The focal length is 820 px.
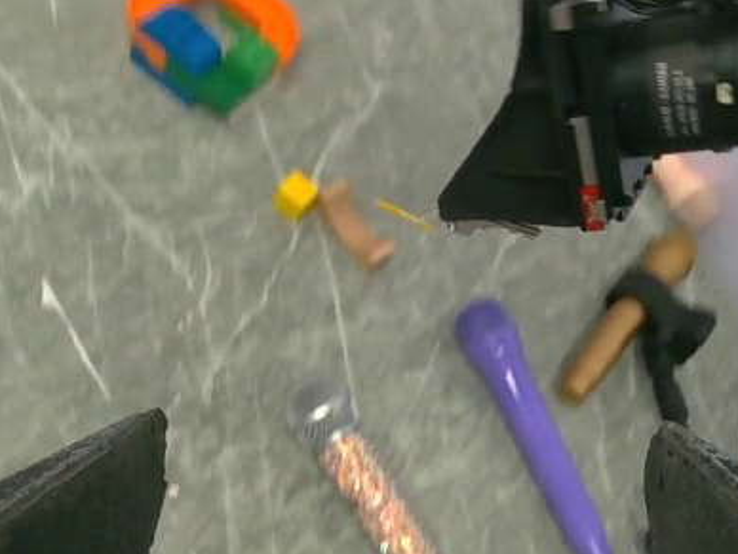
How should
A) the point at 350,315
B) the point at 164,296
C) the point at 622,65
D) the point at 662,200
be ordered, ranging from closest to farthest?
1. the point at 622,65
2. the point at 164,296
3. the point at 350,315
4. the point at 662,200

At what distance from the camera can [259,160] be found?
712 millimetres

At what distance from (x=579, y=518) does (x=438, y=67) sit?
0.462 meters

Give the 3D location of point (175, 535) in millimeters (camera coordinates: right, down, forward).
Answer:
(-128, 173, 550)

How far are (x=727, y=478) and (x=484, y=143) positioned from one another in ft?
0.940

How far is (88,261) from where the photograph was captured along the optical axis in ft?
2.031

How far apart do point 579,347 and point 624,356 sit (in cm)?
5.0

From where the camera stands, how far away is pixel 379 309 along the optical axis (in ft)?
2.248

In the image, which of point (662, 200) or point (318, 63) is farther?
point (662, 200)

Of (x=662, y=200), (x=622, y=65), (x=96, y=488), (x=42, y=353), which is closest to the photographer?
(x=96, y=488)

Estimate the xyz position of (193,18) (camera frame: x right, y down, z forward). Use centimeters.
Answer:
(-13.7, -20.3, 67.5)

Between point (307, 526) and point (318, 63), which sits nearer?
point (307, 526)

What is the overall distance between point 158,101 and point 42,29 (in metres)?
0.104

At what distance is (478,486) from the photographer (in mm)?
641

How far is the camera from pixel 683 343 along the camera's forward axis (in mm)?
722

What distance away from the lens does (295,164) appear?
0.722m

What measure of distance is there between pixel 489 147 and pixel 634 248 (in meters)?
0.496

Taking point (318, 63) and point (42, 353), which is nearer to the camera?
point (42, 353)

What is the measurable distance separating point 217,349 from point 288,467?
0.102m

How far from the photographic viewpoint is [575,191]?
13.52 inches

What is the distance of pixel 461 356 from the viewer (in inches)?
27.17

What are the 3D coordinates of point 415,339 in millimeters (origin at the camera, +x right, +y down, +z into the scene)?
(40, 53, 682)

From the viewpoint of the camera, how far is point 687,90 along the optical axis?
0.306 m
